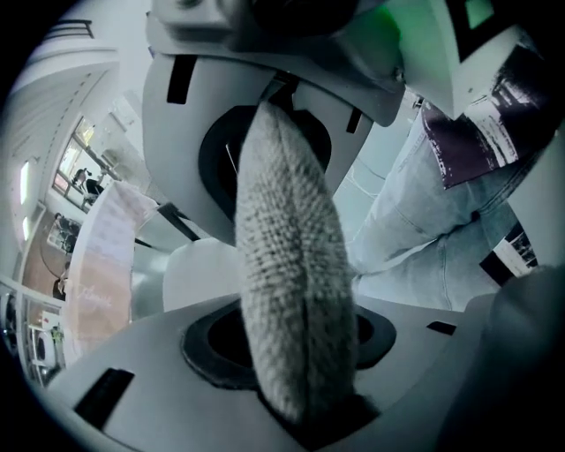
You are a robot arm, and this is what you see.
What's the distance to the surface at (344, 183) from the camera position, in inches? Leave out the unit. 39.6
